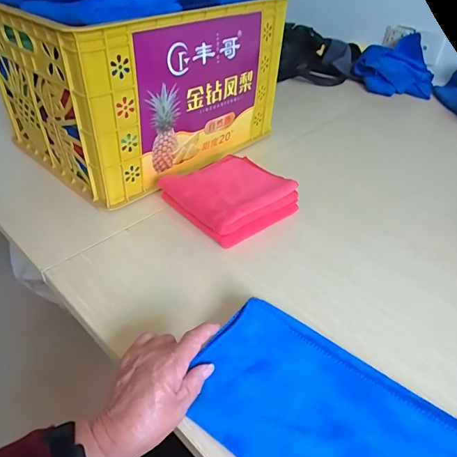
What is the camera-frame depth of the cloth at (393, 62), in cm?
123.2
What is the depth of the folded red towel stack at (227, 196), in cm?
65.2
